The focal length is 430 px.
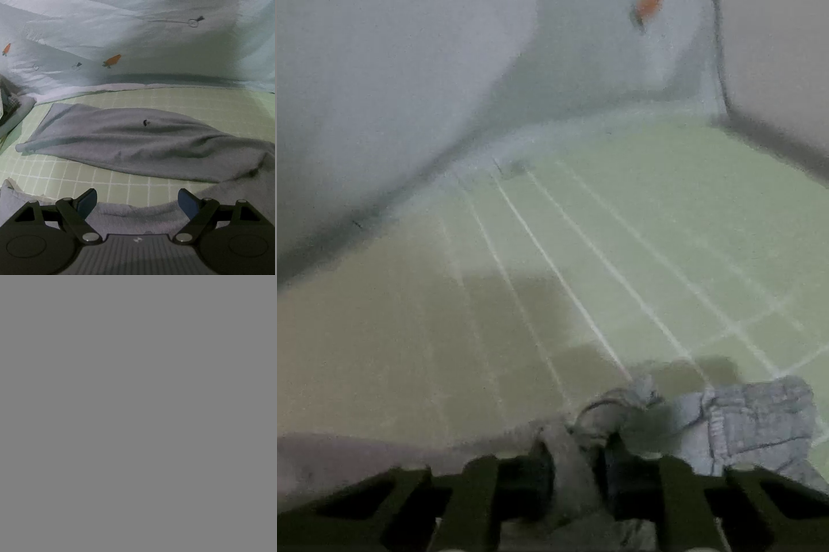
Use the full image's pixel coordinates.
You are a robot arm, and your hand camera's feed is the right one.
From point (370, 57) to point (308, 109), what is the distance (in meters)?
0.08

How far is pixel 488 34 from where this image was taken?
1.355 feet

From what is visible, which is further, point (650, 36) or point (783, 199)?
point (650, 36)

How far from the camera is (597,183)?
446 millimetres

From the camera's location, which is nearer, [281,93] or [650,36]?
[281,93]

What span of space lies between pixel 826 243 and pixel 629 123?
33.5 cm

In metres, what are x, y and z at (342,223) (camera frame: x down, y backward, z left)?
(-0.069, -0.462, 0.250)

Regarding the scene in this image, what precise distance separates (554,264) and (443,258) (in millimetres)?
114

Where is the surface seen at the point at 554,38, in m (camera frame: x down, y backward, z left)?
(-0.281, -0.450, 0.002)

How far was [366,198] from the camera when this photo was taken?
0.47m

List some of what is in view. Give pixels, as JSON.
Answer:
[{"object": "grey garment", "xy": [570, 480]}]

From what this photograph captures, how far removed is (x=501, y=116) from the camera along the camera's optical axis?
1.619 ft

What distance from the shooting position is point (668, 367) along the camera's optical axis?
243 mm

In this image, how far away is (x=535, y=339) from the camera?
283mm

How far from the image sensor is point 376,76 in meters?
0.39

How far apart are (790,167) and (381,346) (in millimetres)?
445

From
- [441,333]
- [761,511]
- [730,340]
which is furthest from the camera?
[441,333]

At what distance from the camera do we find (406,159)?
46.7 cm
